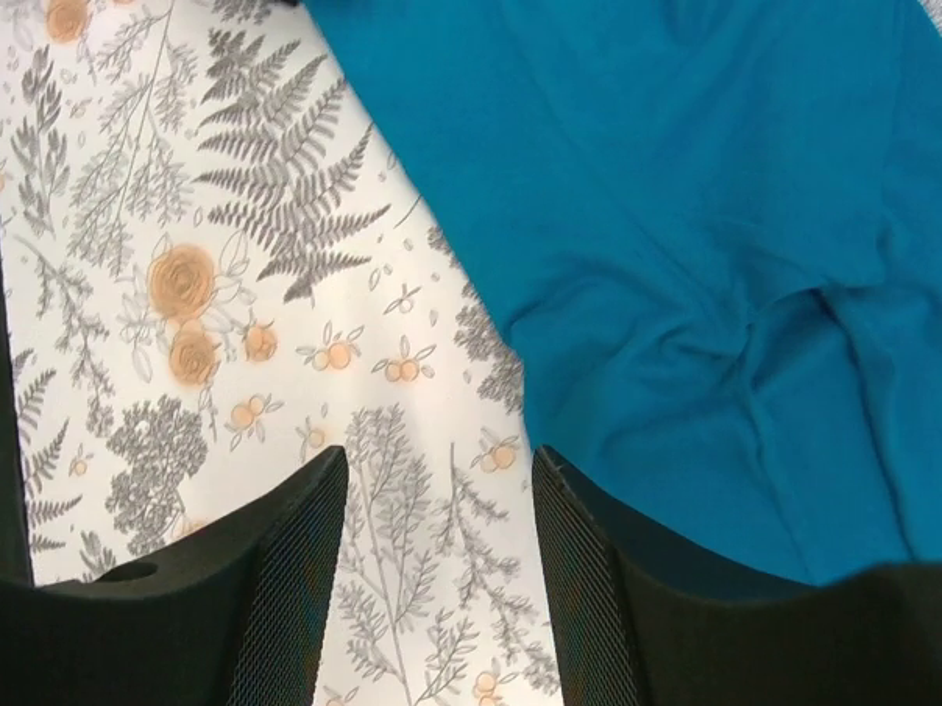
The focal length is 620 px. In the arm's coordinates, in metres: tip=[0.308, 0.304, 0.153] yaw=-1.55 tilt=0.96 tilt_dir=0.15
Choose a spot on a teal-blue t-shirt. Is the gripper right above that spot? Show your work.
Teal-blue t-shirt: at (683, 195)
Where the gripper would land: (500, 443)
Gap right in the picture ~ 0.082 m
Gap up in the picture ~ 0.108 m
Picture right, in the arm's axes = (cos(yaw), sin(yaw)) = (cos(-1.55), sin(-1.55)) = (0.021, -1.000)
Picture up, in the arm's axes = (-sin(yaw), cos(yaw)) = (1.000, 0.021)
Move = gap right * picture right + gap up * picture up = 0.082 * (0.021, -1.000) + 0.108 * (1.000, 0.021) = (0.110, -0.080) m
Target = tip + move = (0.308, 0.304) + (0.110, -0.080) = (0.418, 0.224) m
Length of the move = sqrt(0.110**2 + (-0.080)**2) = 0.136 m
Lined up (within 0.02 m)? 0.136 >= 0.02, so no
